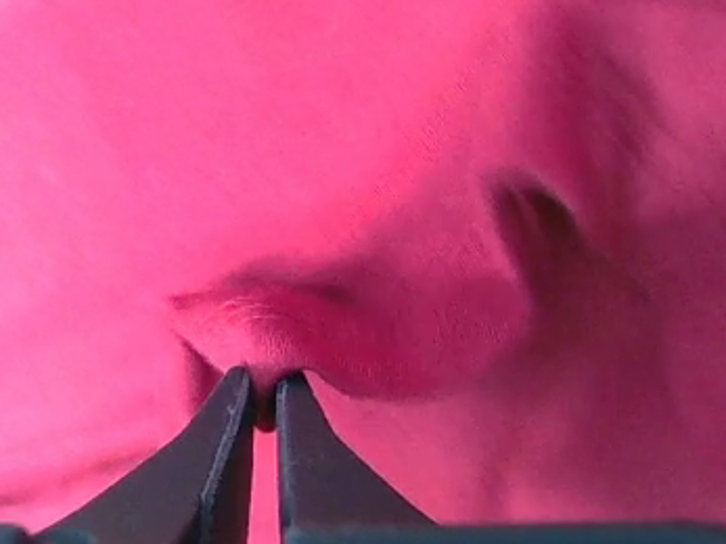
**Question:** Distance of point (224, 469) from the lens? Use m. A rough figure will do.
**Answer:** Around 0.10 meters.

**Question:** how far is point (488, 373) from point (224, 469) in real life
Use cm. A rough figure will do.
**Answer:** Approximately 7 centimeters.

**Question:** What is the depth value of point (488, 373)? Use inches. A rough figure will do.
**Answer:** Close to 6 inches.

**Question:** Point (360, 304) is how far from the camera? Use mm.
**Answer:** That's 166 millimeters.

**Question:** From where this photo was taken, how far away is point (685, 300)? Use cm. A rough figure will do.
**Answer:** About 14 centimeters.

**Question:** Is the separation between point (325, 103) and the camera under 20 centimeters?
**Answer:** Yes.

